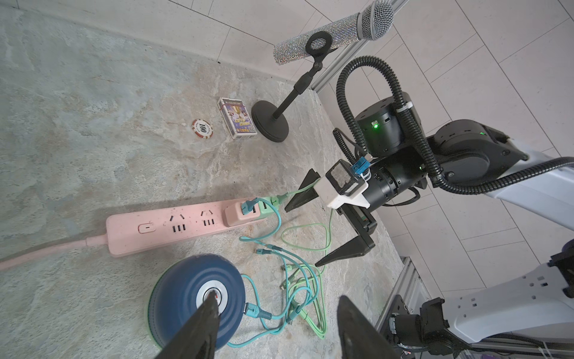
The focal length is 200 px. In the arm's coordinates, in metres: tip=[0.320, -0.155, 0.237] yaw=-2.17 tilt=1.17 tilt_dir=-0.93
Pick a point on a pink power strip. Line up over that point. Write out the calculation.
Pink power strip: at (142, 231)
Where the gripper would land: (168, 320)
Error right in the image ~ -0.058 m
Error up in the image ~ 0.083 m
Image right, in the arm's axes = (cos(yaw), sin(yaw)) = (cos(-2.17), sin(-2.17)) = (-0.564, -0.826)
Image up, in the arm's axes = (-sin(yaw), cos(yaw)) = (0.826, -0.564)
Move = error right * image right + error up * image up = -0.058 * (-0.564, -0.826) + 0.083 * (0.826, -0.564) = (0.101, 0.001) m
Goal = tip + move = (0.320, -0.155) + (0.101, 0.001) = (0.421, -0.154) m
Distance to move = sqrt(0.101**2 + 0.001**2) = 0.101 m
Already lined up (within 0.02 m)? 0.101 >= 0.02, so no
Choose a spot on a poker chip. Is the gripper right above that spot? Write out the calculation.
Poker chip: at (202, 127)
Where the gripper would land: (168, 320)
Error right in the image ~ -0.024 m (measured parallel to the ground, though from here the point appears right of the landing spot)
Error up in the image ~ 0.294 m
Image right, in the arm's axes = (cos(yaw), sin(yaw)) = (cos(-2.17), sin(-2.17)) = (-0.564, -0.826)
Image up, in the arm's axes = (-sin(yaw), cos(yaw)) = (0.826, -0.564)
Move = error right * image right + error up * image up = -0.024 * (-0.564, -0.826) + 0.294 * (0.826, -0.564) = (0.256, -0.146) m
Goal = tip + move = (0.320, -0.155) + (0.256, -0.146) = (0.576, -0.301) m
Distance to move = sqrt(0.256**2 + (-0.146)**2) = 0.295 m
Lined up (within 0.02 m)? 0.295 >= 0.02, so no
